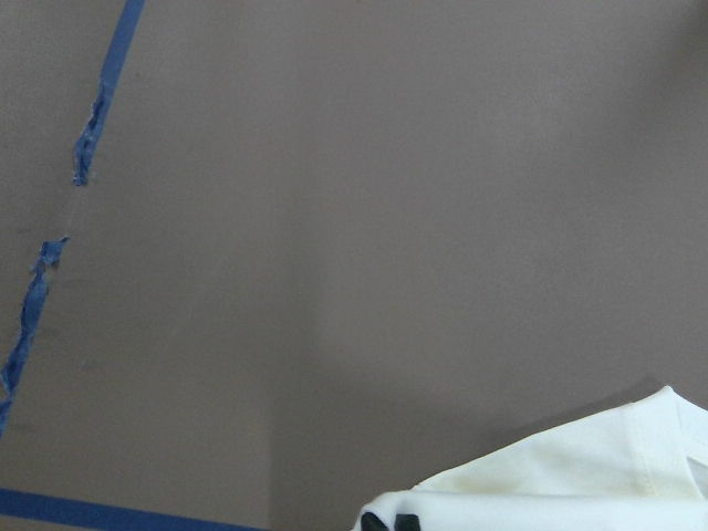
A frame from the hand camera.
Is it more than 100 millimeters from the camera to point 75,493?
yes
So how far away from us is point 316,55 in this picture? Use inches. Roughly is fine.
Looks like 11 inches.
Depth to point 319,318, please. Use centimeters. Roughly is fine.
Roughly 25 centimeters.
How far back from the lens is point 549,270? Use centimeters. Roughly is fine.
About 27 centimeters from the camera.
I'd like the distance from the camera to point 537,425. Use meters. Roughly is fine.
Roughly 0.24 meters.
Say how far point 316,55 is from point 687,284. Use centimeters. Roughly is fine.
roughly 24 centimeters
